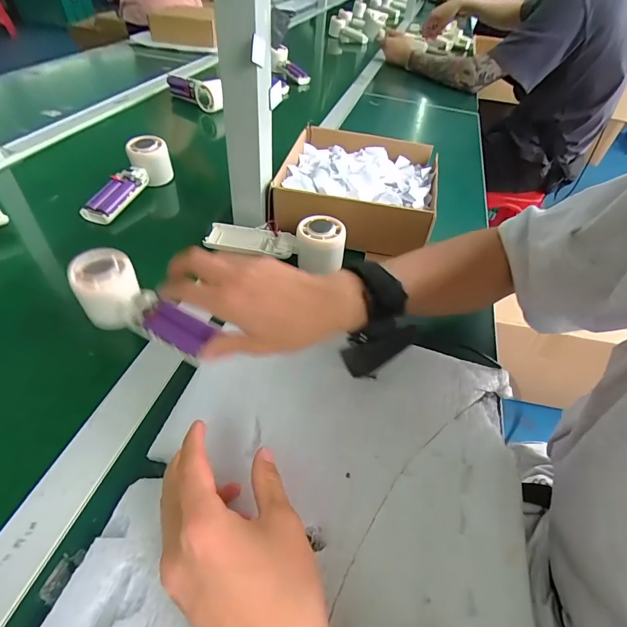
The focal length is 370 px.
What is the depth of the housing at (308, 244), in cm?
45.1
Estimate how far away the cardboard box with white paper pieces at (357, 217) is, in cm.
53.4
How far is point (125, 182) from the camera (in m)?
0.516
